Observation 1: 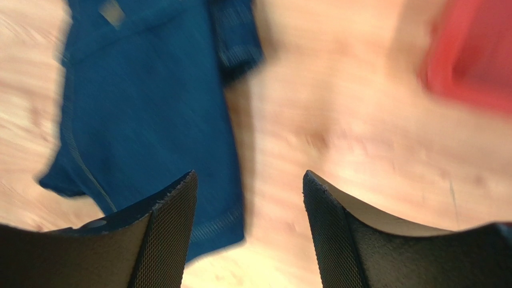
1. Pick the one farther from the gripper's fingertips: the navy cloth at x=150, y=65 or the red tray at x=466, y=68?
the red tray
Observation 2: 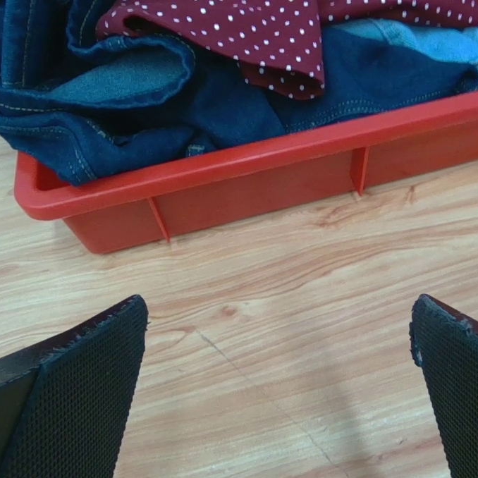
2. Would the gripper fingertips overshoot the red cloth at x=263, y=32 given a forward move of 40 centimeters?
yes
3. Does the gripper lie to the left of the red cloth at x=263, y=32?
no
